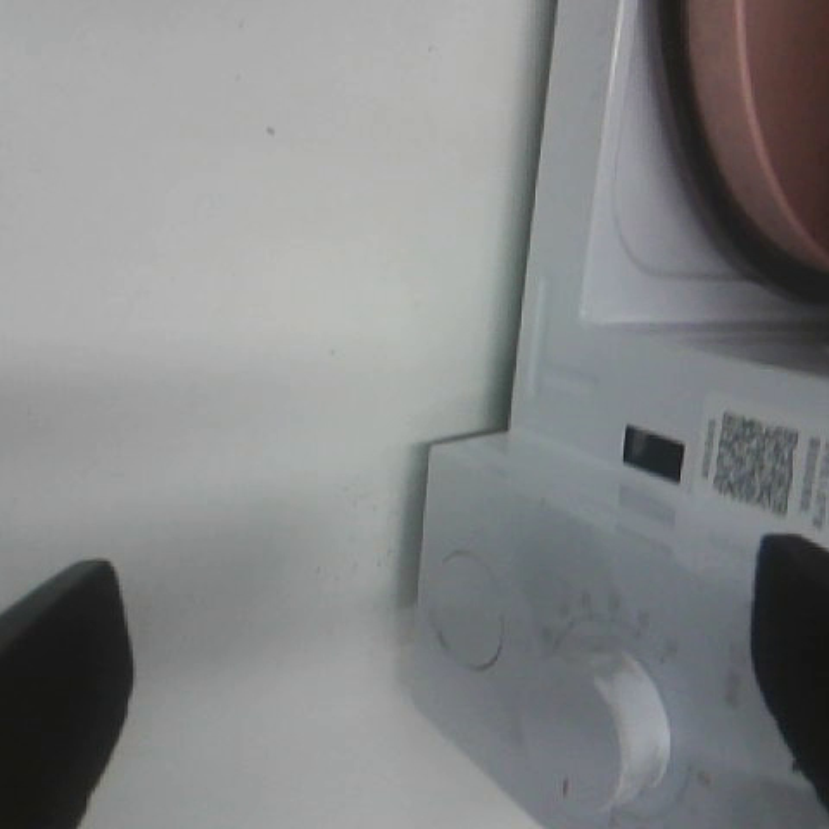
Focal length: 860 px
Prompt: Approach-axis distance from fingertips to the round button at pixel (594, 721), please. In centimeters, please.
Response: 6.3

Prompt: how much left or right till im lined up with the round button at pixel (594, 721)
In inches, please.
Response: right by 1.6

